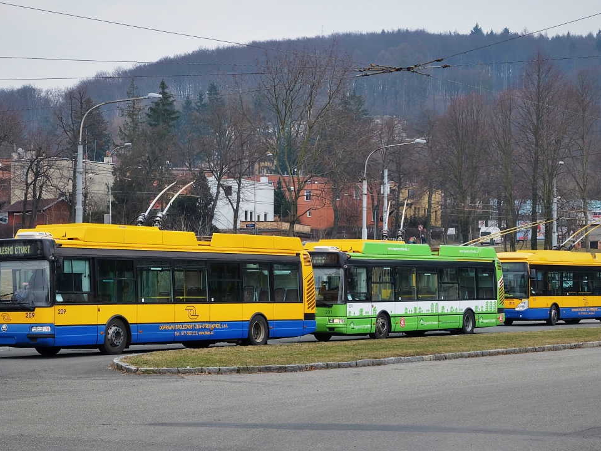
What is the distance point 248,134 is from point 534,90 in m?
22.9

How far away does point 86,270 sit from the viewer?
63.6ft

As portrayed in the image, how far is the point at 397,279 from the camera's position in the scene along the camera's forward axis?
89.6 feet

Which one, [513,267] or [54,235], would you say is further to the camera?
[513,267]

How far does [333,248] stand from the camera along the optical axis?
2578cm

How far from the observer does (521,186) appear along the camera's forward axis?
258ft

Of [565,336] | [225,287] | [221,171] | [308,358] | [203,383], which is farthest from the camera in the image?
[221,171]

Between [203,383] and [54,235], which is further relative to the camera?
[54,235]

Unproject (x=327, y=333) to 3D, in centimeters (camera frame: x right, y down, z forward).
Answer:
(78, 315, 2586)

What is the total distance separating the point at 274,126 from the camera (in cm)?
5987

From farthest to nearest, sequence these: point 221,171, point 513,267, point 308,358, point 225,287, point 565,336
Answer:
point 221,171 → point 513,267 → point 565,336 → point 225,287 → point 308,358

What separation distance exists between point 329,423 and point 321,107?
125 feet

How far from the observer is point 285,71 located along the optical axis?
4681cm

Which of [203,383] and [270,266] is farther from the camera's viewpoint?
[270,266]

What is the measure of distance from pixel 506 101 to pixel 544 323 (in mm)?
38037

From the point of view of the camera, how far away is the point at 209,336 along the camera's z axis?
72.5 ft

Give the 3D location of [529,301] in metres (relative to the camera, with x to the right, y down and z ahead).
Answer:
(9.41, 3.13, 36.47)

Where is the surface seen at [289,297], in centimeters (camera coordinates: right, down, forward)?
(-30, 200, 2455)

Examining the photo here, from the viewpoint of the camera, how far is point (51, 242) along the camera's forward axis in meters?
18.7

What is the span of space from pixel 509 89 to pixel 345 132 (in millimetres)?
31248

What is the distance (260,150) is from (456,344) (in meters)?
44.3

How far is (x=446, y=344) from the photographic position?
22654 millimetres

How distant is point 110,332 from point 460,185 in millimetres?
59209
